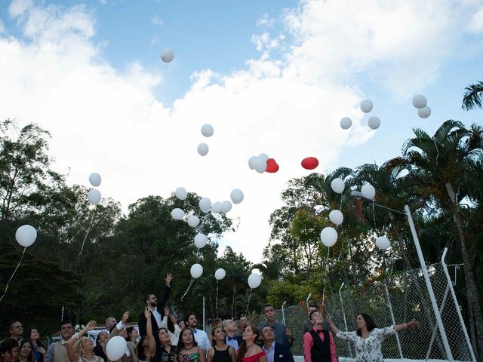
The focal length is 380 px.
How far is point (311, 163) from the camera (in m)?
8.59
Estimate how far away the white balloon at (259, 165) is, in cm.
856.2
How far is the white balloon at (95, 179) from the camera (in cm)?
849.2
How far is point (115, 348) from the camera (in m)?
4.66
